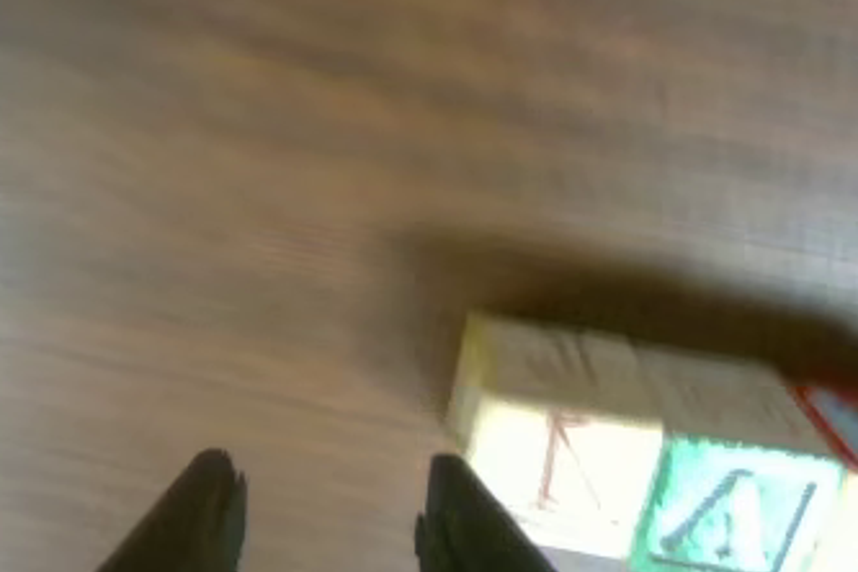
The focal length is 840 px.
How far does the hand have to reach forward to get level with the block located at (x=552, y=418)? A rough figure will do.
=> Close to 4 centimetres.
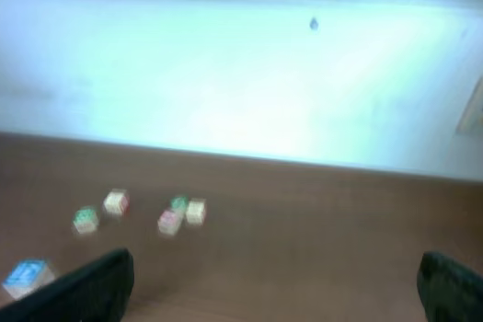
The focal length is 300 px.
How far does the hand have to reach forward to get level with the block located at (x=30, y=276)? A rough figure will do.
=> Close to 17 centimetres.
